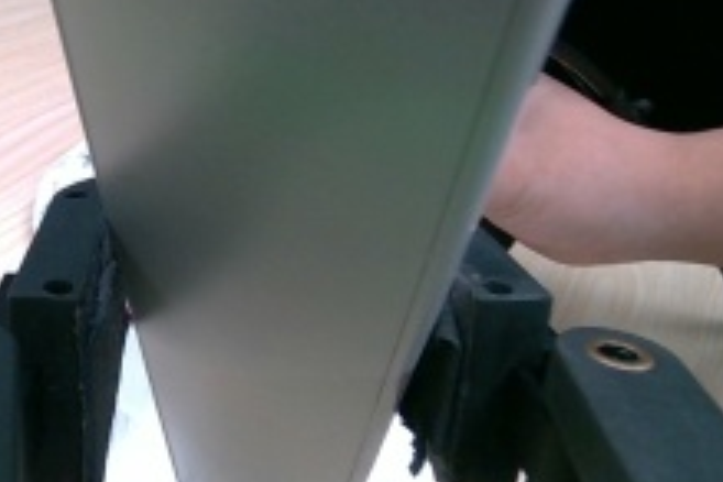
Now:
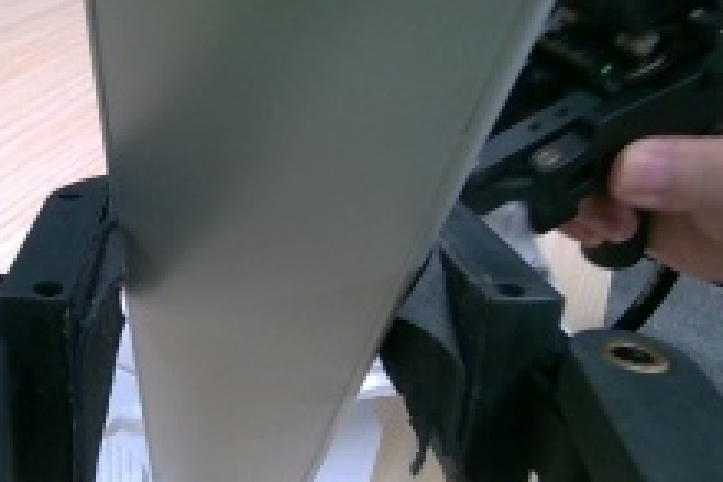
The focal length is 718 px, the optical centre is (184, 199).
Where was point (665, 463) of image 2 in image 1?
on the gripper
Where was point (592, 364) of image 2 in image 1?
on the gripper
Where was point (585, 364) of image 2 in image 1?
on the gripper
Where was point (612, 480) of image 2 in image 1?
on the gripper
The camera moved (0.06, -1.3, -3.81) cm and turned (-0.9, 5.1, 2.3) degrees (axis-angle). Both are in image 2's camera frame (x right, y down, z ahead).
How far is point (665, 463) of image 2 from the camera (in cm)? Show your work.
Same point in image 1: it moves with the camera, so can't triangulate
Estimated depth ~ 5.6 cm
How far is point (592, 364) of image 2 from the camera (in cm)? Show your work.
Same point in image 1: it moves with the camera, so can't triangulate
Estimated depth ~ 6.8 cm
